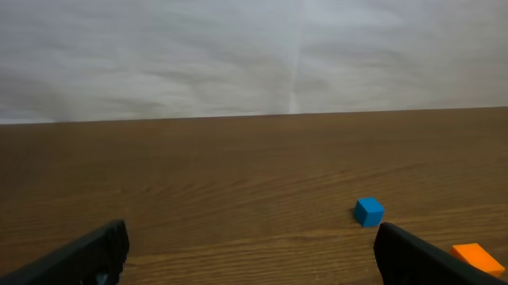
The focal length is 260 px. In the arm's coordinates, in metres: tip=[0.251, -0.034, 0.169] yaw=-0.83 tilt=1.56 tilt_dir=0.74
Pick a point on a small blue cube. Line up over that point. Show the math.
Small blue cube: pixel (369, 210)
Going straight down, the gripper lands: below the picture
Error right in the picture ≈ 0.155 m
Error up in the picture ≈ 0.199 m
Picture right, in the arm's axes = (cos(yaw), sin(yaw)) = (cos(-0.83), sin(-0.83)) = (0.675, -0.738)
Picture up, in the arm's axes = (-sin(yaw), cos(yaw)) = (0.738, 0.675)
Move = error right × picture right + error up × picture up = 0.155 × (0.675, -0.738) + 0.199 × (0.738, 0.675) = (0.251, 0.020) m
Target = tip + move = (0.251, -0.034) + (0.251, 0.020) = (0.502, -0.014) m
Length of the move = √(0.251² + 0.020²) = 0.252 m
Lined up before moving (within 0.02 m)? 0.252 ≥ 0.02, so no
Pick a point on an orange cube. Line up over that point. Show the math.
Orange cube: pixel (470, 252)
Going straight down, the gripper lands: below the picture
Error right in the picture ≈ 0.201 m
Error up in the picture ≈ 0.103 m
Picture right, in the arm's axes = (cos(yaw), sin(yaw)) = (cos(-0.83), sin(-0.83)) = (0.675, -0.738)
Picture up, in the arm's axes = (-sin(yaw), cos(yaw)) = (0.738, 0.675)
Move = error right × picture right + error up × picture up = 0.201 × (0.675, -0.738) + 0.103 × (0.738, 0.675) = (0.212, -0.079) m
Target = tip + move = (0.251, -0.034) + (0.212, -0.079) = (0.463, -0.113) m
Length of the move = √(0.212² + (-0.079)²) = 0.226 m
Lined up before moving (within 0.02 m)? 0.226 ≥ 0.02, so no
